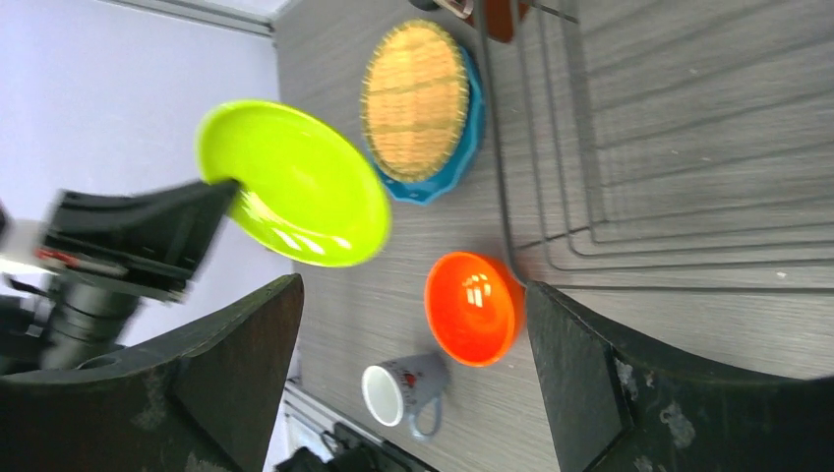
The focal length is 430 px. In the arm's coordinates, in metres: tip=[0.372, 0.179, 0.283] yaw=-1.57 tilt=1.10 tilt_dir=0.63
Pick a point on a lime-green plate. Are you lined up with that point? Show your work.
Lime-green plate: at (311, 206)
Spot straight below the gripper: (677, 244)
Gap right in the image ≈ -0.193 m
Gap up in the image ≈ 0.026 m
Image right, in the arm's axes = (cos(yaw), sin(yaw)) = (cos(-1.57), sin(-1.57)) = (0.001, -1.000)
Image up, in the arm's axes = (-sin(yaw), cos(yaw)) = (1.000, 0.001)
Move = gap right · image right + gap up · image up = -0.193 · (0.001, -1.000) + 0.026 · (1.000, 0.001) = (0.026, 0.193) m
Goal = tip + move = (0.372, 0.179) + (0.026, 0.193) = (0.398, 0.372) m
Distance to move = √(0.026² + 0.193²) = 0.195 m
Lined up (within 0.02 m)? 0.195 ≥ 0.02, so no
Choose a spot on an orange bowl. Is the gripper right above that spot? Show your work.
Orange bowl: at (473, 299)
Spot straight below the gripper: (677, 244)
Gap right in the image ≈ -0.181 m
Gap up in the image ≈ -0.070 m
Image right, in the arm's axes = (cos(yaw), sin(yaw)) = (cos(-1.57), sin(-1.57)) = (0.001, -1.000)
Image up, in the arm's axes = (-sin(yaw), cos(yaw)) = (1.000, 0.001)
Move = gap right · image right + gap up · image up = -0.181 · (0.001, -1.000) + (-0.070) · (1.000, 0.001) = (-0.070, 0.181) m
Goal = tip + move = (0.372, 0.179) + (-0.070, 0.181) = (0.302, 0.360) m
Distance to move = √((-0.070)² + 0.181²) = 0.194 m
Lined up (within 0.02 m)? 0.194 ≥ 0.02, so no
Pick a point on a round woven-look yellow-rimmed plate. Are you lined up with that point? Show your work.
Round woven-look yellow-rimmed plate: at (415, 86)
Spot straight below the gripper: (677, 244)
Gap right in the image ≈ -0.268 m
Gap up in the image ≈ 0.164 m
Image right, in the arm's axes = (cos(yaw), sin(yaw)) = (cos(-1.57), sin(-1.57)) = (0.001, -1.000)
Image up, in the arm's axes = (-sin(yaw), cos(yaw)) = (1.000, 0.001)
Move = gap right · image right + gap up · image up = -0.268 · (0.001, -1.000) + 0.164 · (1.000, 0.001) = (0.164, 0.268) m
Goal = tip + move = (0.372, 0.179) + (0.164, 0.268) = (0.536, 0.447) m
Distance to move = √(0.164² + 0.268²) = 0.314 m
Lined up (within 0.02 m)? 0.314 ≥ 0.02, so no
